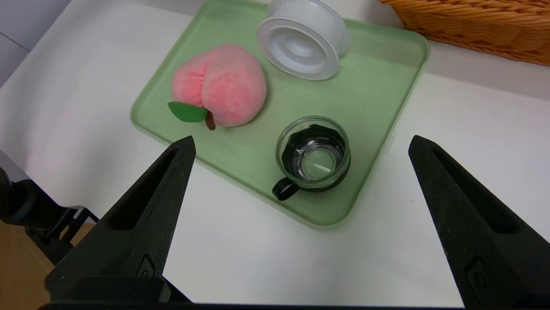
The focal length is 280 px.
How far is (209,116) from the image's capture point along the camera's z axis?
33.7 cm

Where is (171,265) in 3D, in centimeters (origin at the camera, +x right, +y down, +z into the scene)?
(-13.1, 13.5, 34.5)

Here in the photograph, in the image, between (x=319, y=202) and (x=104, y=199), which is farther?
(x=104, y=199)

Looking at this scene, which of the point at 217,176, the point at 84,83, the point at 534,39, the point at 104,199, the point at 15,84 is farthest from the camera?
the point at 15,84

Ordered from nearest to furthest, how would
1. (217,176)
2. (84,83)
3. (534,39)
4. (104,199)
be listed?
(534,39), (217,176), (104,199), (84,83)

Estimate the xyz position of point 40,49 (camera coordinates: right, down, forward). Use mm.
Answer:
(-541, -245, 633)

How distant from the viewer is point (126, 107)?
18.65 inches

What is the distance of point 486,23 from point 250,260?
1.123ft

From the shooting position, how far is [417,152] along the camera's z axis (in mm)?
114

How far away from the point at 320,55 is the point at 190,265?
0.30m

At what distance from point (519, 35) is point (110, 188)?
1.764 ft

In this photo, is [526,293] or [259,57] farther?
[259,57]

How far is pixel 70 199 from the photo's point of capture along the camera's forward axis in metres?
0.44

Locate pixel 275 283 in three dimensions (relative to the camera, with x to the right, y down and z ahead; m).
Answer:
(-0.002, 0.136, 0.301)

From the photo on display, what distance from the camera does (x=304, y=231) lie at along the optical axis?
311mm

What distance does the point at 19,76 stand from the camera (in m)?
0.62

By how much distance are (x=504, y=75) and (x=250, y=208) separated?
32.4 cm

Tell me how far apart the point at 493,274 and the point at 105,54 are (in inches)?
26.06

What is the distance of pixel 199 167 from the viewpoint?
384 millimetres

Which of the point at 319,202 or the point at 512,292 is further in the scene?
the point at 319,202

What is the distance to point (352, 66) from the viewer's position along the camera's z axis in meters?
0.36

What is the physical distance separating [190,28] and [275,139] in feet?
0.92

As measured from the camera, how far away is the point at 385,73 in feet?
1.14
